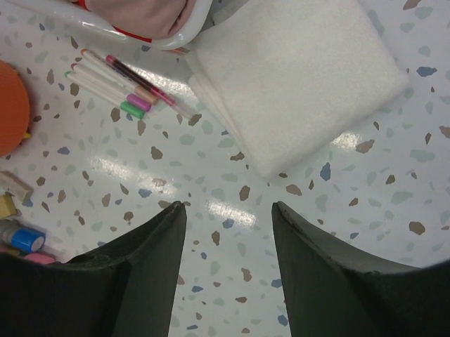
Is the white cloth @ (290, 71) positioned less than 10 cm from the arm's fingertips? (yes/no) no
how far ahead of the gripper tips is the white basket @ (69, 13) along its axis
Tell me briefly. 19.9 cm from the fingertips.
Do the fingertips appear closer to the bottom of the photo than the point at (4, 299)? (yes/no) No.
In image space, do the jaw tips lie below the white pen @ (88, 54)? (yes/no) Yes.
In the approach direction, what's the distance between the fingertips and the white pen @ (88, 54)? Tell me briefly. Around 26.9 cm to go.
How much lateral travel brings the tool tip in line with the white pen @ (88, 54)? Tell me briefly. That's 18.7 cm to the left.
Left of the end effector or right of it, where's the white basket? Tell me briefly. For the white basket, it's left.
